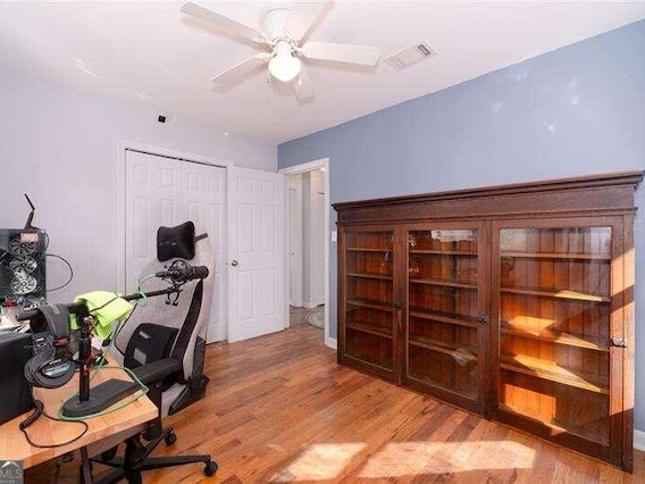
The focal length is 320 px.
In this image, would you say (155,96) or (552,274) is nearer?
(552,274)

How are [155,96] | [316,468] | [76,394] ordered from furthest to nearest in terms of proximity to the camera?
1. [155,96]
2. [316,468]
3. [76,394]

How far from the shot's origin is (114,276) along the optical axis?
2992mm

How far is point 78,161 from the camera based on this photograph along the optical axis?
109 inches

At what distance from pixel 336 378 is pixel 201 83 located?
111 inches

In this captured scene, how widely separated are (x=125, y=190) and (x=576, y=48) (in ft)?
12.5

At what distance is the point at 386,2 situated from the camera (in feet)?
5.83

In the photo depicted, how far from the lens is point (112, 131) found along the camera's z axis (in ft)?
9.70

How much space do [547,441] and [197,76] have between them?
11.7 ft

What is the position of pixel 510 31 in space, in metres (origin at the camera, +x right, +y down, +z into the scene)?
(1.19, -1.34, 2.05)

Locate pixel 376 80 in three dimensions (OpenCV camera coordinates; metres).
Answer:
(0.44, -1.33, 2.61)

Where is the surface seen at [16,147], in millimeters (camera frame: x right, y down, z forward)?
(-2435, -753, 2467)

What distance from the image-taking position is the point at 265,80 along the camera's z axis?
103 inches

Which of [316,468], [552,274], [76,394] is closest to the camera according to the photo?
[76,394]

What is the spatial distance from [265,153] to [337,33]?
2.37 m

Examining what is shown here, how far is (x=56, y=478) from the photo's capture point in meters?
1.63

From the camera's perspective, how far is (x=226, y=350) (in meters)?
3.48

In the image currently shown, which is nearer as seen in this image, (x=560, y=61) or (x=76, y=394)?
(x=76, y=394)

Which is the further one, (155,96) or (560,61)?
(155,96)

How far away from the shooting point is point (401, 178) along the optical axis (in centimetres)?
309

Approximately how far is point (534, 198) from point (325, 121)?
2.24m

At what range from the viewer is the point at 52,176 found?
2.64 meters

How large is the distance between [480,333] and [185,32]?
2817 mm
